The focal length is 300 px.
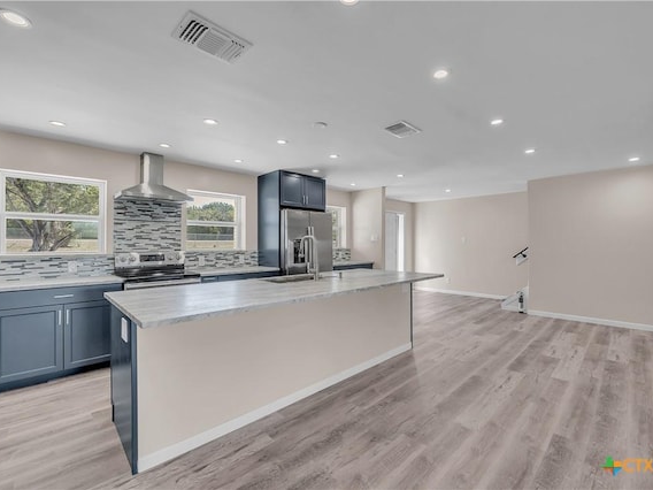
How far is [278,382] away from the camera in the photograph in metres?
2.34

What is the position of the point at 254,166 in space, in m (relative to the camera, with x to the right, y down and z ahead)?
(-1.06, -1.17, 4.53)

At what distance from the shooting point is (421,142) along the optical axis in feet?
11.3

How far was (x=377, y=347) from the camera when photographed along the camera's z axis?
317 cm

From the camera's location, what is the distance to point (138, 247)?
3.95 m

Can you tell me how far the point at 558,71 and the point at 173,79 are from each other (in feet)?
8.64

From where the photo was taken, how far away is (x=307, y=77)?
212cm

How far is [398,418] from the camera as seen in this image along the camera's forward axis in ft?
7.20

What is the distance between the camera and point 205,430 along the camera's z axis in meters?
1.95

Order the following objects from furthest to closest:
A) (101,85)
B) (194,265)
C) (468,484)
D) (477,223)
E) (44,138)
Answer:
(477,223), (194,265), (44,138), (101,85), (468,484)

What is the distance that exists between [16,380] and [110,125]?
2.44m

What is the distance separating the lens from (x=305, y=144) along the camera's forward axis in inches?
140

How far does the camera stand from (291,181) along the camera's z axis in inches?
193

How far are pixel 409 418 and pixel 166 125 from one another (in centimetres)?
334

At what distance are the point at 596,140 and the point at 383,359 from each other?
3.38 metres

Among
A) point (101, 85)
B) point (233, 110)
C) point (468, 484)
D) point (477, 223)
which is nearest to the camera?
point (468, 484)

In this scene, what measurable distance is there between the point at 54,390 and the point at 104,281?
1.01 metres

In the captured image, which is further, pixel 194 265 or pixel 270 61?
pixel 194 265

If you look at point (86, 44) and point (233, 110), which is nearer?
point (86, 44)

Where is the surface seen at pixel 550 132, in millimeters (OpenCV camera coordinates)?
(2322, -1163, 3102)

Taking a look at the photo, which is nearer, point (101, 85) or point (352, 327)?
point (101, 85)

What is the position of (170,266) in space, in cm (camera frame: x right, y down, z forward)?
(-209, 28, 413)

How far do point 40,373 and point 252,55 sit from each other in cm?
332
